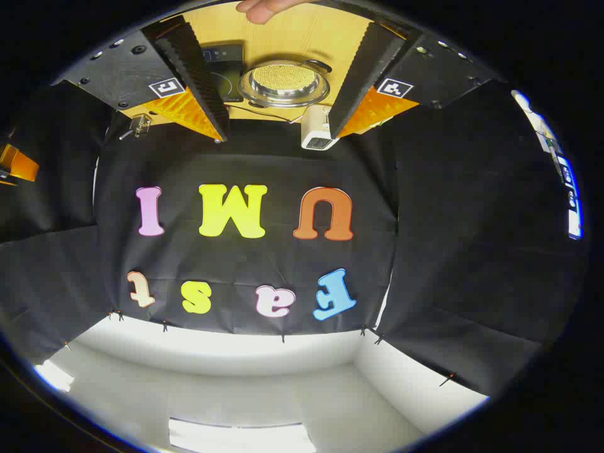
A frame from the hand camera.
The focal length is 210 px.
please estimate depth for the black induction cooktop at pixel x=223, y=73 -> roughly 0.356 metres
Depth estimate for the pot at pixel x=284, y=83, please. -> roughly 0.483 metres
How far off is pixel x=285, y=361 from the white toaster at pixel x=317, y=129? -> roughly 1.831 metres
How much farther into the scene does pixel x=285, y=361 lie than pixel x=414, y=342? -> roughly 0.546 metres
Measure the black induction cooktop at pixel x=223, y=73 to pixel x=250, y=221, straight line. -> roughly 0.729 metres
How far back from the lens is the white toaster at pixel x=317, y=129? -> roughly 0.608 metres
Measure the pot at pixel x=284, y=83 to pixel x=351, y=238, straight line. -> roughly 0.837 metres
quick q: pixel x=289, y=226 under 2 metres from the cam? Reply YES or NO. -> YES
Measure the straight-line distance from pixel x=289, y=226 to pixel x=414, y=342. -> roughly 1.021 metres
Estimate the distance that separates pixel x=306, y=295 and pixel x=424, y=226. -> roughly 0.721 metres
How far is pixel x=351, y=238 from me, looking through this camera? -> roughly 1.015 metres
